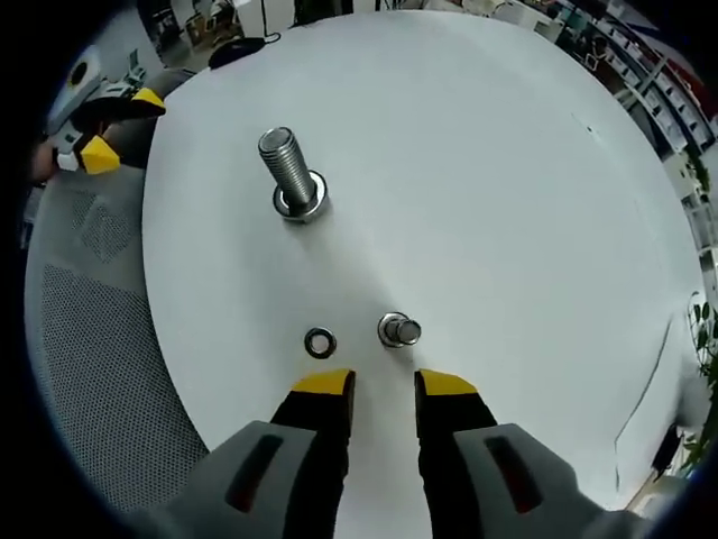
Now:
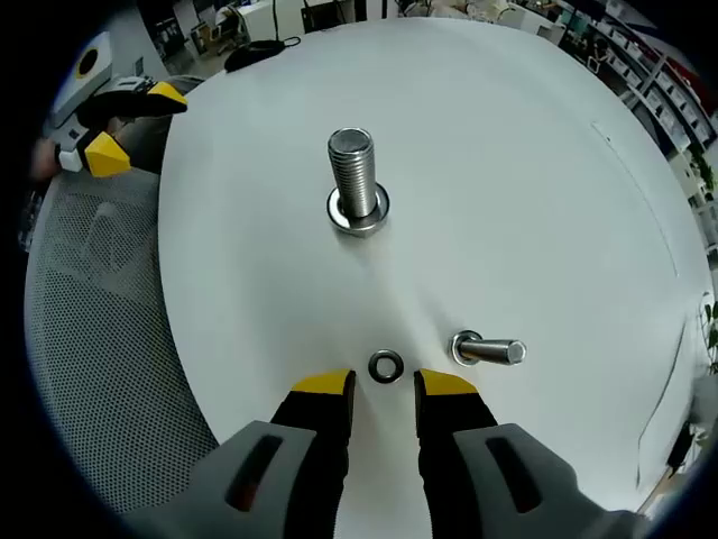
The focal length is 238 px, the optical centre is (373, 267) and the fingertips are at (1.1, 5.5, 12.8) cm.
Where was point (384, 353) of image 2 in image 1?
[319, 331]
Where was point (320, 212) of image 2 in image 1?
[272, 202]
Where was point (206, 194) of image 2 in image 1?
[182, 190]
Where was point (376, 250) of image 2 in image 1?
[319, 235]
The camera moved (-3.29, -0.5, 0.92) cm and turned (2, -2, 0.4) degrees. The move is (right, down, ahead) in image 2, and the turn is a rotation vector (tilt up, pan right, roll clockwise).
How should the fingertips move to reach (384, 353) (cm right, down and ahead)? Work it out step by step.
Same point in image 1: (319, 331)
Lens distortion: small
With the camera's turn undone = (319, 331) rotated by (-2, 2, -0.4) degrees = (328, 340)
Parallax in x = 328 - 384 = -56 px
Pixels from centre = 328 - 373 = -45 px
Depth = (focal length × move right - pixels from centre × move ahead) / parallax = (238 × (-3.29) - (-45) × 0.92) / (-56) = (-783.02 - (-41.4)) / (-56) = -741.62 / (-56) = 13.2 cm
Right of the camera ≈ 0.6 cm
Down from the camera ≈ 5.0 cm
From the fingertips = (right, down, depth) - fingertips = (0.6, 5.0, 13.2) - (1.1, 5.5, 12.8) = (-0.5, -0.5, 0.4) cm
If I closed now, would that point be between the fingertips? yes
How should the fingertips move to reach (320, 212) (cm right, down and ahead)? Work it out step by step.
Same point in image 1: (272, 202)
Lens distortion: too large to triangulate
Estimated depth ≈ 15.4 cm
Right of the camera ≈ -3.6 cm
Down from the camera ≈ -3.7 cm
From the fingertips = (right, down, depth) - fingertips = (-3.6, -3.7, 15.4) - (1.1, 5.5, 12.8) = (-4.7, -9.2, 2.6) cm
If I closed now, would that point be between the fingertips? no
